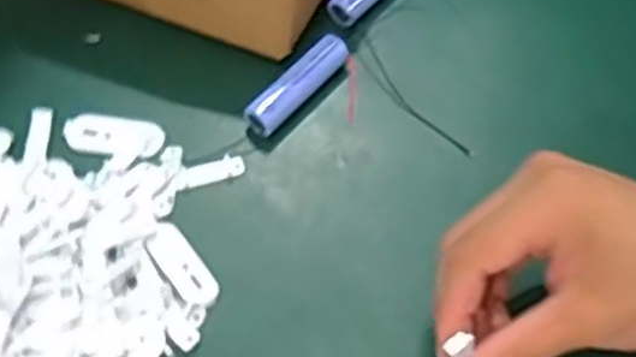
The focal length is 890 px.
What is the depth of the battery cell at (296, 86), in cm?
46.9
